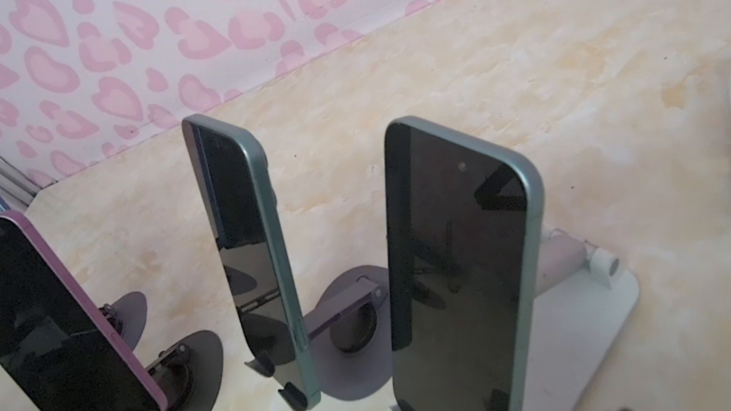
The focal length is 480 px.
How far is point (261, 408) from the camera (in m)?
0.31
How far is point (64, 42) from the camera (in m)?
0.64
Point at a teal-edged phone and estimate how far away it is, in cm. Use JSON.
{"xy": [227, 156], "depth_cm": 20.9}
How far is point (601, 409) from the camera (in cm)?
21.8
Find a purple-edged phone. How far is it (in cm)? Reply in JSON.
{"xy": [1, 277], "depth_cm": 26.8}
